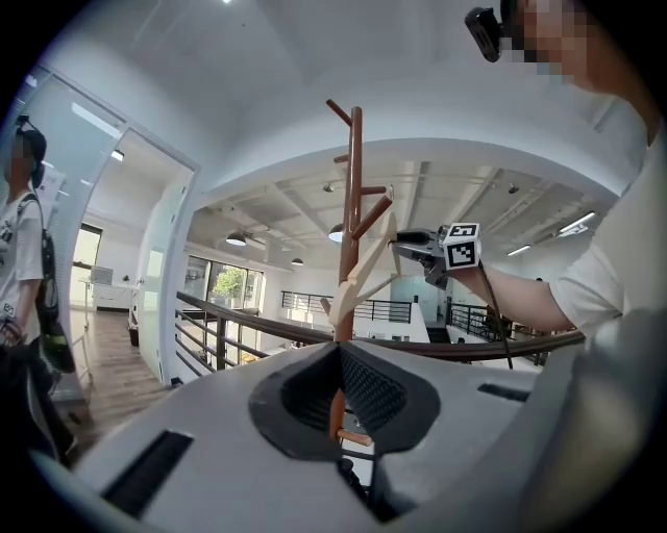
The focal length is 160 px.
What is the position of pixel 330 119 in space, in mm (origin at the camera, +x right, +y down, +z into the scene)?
(-39, -1271, 1072)

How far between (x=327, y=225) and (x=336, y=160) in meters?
4.752

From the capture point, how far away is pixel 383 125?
0.865 m

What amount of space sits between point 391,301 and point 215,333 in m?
5.877

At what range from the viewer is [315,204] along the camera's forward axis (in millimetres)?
3967

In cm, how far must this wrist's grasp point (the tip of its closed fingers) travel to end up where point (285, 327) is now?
90.3

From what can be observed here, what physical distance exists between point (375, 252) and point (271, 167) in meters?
1.337

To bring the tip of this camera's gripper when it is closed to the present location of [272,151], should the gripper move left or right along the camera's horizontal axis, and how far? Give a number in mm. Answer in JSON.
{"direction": "left", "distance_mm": 572}

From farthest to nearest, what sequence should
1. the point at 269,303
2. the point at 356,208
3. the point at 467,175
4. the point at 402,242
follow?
the point at 269,303 → the point at 467,175 → the point at 402,242 → the point at 356,208

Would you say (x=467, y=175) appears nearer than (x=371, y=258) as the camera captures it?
No

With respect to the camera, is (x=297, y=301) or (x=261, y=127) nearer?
(x=261, y=127)

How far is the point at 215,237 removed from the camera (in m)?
4.079

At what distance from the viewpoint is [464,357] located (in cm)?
55.0

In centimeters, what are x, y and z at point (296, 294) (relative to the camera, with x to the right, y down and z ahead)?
(-179.2, 132.6, 706.7)

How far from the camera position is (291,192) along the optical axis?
3.430 meters

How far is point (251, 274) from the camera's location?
240.62 inches

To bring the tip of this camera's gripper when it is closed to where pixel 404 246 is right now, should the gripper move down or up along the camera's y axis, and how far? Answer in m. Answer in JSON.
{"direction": "up", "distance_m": 0.097}

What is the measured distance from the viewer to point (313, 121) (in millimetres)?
1150

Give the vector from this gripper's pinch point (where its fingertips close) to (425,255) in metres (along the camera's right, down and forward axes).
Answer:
(0.185, -0.075, 0.200)

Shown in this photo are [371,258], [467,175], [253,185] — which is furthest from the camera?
[467,175]

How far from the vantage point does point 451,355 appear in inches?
22.62

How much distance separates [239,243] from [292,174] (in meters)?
3.154

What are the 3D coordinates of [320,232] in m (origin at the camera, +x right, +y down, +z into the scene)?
(-0.530, -1.165, 5.493)

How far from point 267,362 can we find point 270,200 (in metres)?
4.353

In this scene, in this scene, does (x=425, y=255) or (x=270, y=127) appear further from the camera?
(x=270, y=127)

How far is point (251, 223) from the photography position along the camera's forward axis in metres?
4.658

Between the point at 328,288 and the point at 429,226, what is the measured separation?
4562 millimetres
